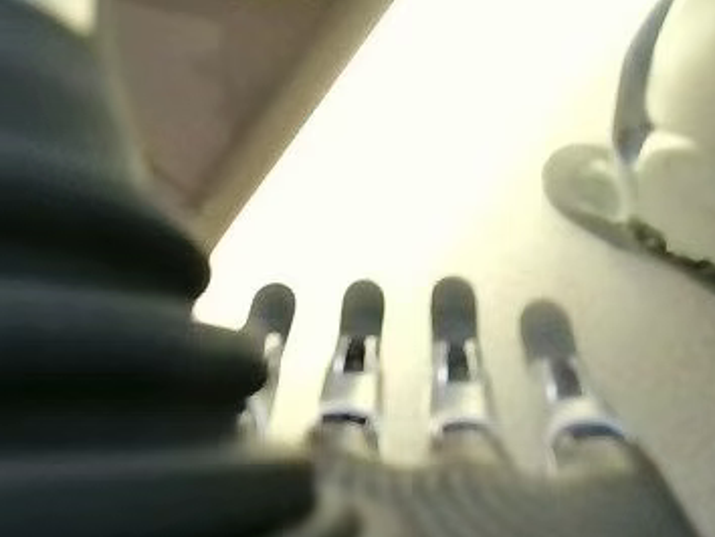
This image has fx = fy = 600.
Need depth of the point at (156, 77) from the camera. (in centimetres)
41.8
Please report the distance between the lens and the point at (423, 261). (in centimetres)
52.3
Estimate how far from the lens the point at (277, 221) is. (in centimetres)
54.8
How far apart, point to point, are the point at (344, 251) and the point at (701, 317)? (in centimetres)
29.1
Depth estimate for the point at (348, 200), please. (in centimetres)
53.7
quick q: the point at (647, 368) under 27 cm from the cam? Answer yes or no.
no
